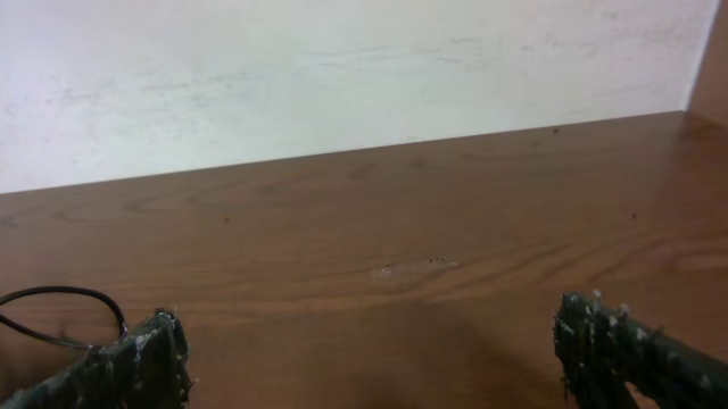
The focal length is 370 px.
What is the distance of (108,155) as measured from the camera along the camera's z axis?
594mm

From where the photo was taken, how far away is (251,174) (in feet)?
1.92

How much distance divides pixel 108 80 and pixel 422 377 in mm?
582

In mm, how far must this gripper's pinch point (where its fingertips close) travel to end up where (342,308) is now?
238

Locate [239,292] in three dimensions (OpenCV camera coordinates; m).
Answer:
(-0.118, 0.087, 0.357)

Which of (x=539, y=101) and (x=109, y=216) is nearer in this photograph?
(x=109, y=216)

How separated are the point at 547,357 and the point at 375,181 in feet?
1.03

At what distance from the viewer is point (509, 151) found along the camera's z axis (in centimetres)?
55.1

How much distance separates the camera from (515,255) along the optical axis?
359 mm

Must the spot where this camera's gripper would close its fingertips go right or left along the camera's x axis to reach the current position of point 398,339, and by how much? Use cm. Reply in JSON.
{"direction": "right", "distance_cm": 3.0}

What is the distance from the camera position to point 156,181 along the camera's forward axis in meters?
0.60

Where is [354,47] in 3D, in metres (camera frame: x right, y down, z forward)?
(-0.009, -0.225, 0.530)

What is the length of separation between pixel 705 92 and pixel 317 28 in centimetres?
60.3

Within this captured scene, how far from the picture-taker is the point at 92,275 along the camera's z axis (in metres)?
0.41

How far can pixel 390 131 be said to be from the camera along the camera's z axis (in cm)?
59.8

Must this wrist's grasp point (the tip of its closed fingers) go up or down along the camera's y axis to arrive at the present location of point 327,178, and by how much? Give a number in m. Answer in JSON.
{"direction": "up", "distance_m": 0.070}

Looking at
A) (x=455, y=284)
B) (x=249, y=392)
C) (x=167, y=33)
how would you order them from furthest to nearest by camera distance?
(x=167, y=33)
(x=455, y=284)
(x=249, y=392)

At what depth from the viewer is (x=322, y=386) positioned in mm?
264

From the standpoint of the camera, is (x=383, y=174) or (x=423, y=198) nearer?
(x=423, y=198)

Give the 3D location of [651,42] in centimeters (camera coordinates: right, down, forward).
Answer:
(43.6, -24.1, 54.9)

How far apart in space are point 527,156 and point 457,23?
0.21 meters

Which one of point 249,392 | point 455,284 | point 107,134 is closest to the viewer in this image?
point 249,392

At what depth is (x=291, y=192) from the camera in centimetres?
51.8

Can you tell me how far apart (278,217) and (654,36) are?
1.997 feet

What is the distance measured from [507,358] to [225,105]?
1.659 feet

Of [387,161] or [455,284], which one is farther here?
[387,161]

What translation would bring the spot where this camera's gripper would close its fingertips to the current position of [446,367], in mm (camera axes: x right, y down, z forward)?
(62, 84, 171)
